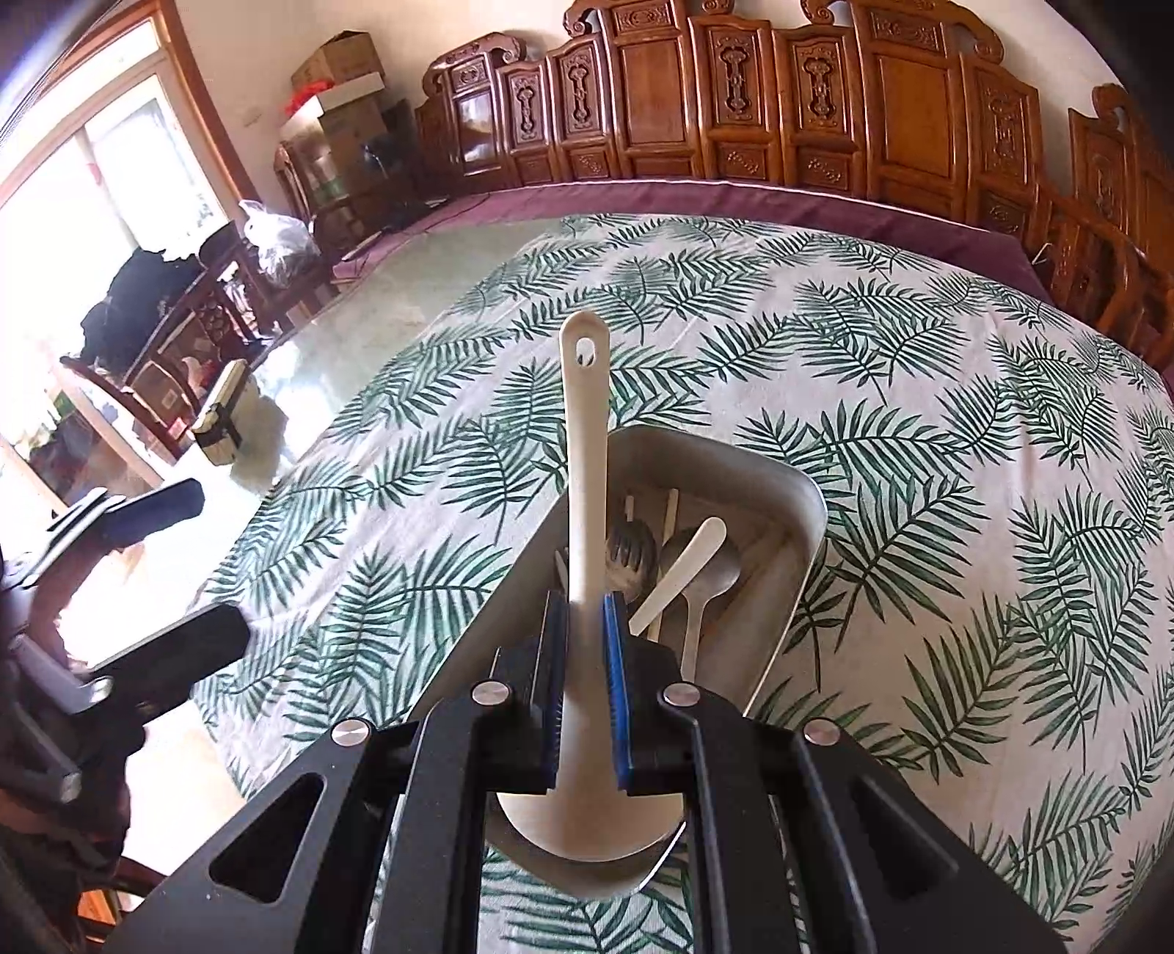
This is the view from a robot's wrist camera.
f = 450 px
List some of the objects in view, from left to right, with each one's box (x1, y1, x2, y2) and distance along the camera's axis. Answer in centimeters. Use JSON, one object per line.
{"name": "carved wooden chair", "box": [197, 222, 338, 340], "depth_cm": 120.3}
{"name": "white plastic bag", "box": [240, 200, 321, 288], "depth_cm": 129.7}
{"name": "carved wooden chair", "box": [274, 145, 429, 265], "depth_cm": 129.2}
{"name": "gray metal tray", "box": [409, 426, 827, 898], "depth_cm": 22.9}
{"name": "metal spoon", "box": [661, 529, 740, 682], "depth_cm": 22.5}

